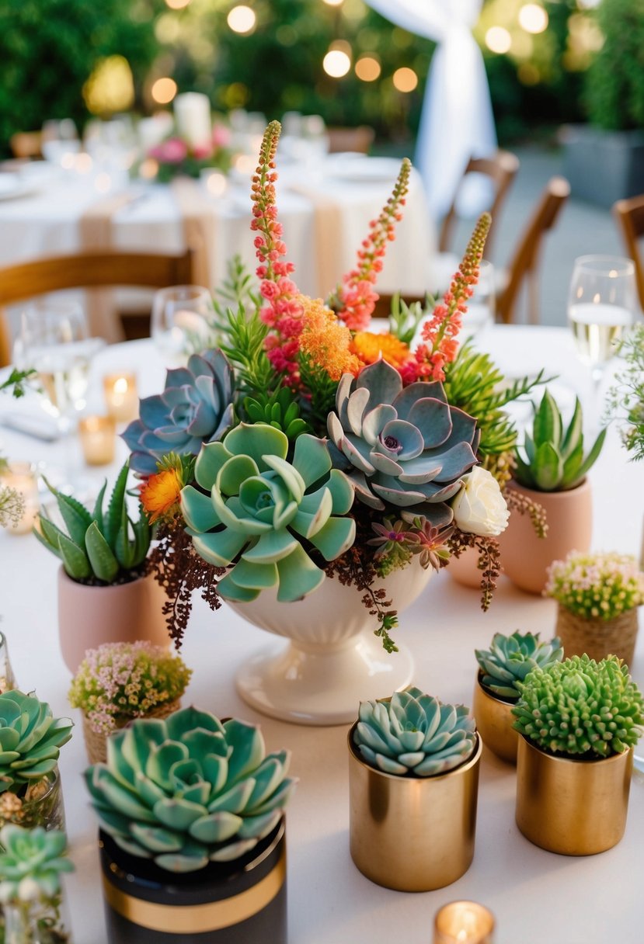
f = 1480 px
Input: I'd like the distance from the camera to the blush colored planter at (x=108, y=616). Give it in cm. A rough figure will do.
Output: Approx. 119 cm.
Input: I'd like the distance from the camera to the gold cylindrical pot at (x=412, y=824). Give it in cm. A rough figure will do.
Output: Approx. 99 cm.
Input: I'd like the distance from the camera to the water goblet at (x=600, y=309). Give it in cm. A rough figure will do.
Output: Approx. 164 cm.
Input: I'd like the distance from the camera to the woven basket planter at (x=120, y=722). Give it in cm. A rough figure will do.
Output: Approx. 110 cm.
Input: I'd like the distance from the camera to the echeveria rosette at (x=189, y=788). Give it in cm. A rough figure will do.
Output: Approx. 90 cm.
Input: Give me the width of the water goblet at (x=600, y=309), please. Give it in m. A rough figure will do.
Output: Approx. 0.07 m.
